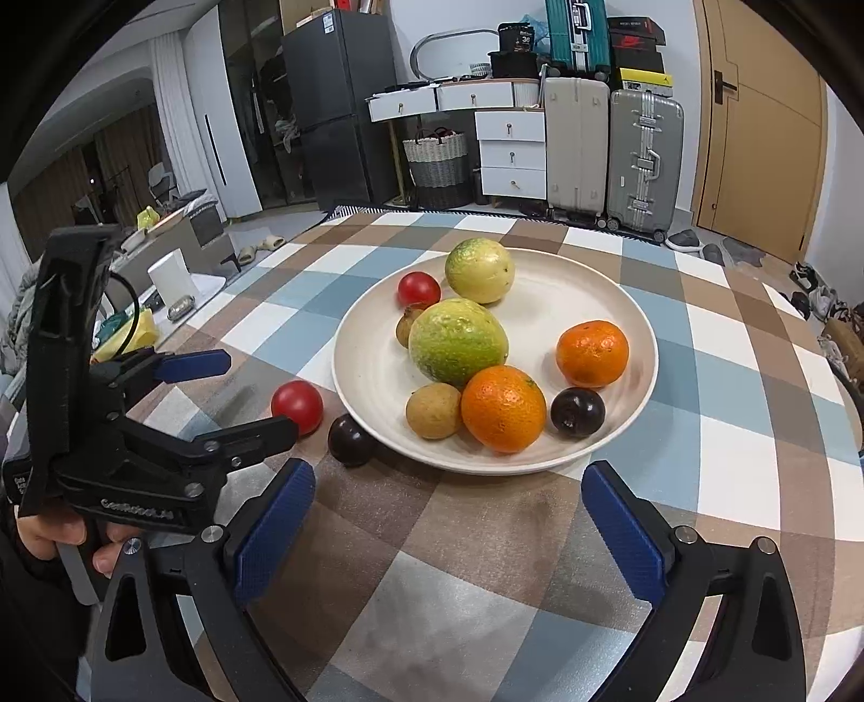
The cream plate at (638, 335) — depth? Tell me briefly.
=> It's 7 inches away.
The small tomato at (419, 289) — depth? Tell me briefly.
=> It's 9 inches away.
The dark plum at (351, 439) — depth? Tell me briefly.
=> It's 6 inches away.
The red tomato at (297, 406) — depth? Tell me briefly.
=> It's 7 inches away.
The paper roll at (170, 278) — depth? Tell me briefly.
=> It's 20 inches away.
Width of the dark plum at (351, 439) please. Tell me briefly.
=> 1 inch, roughly.
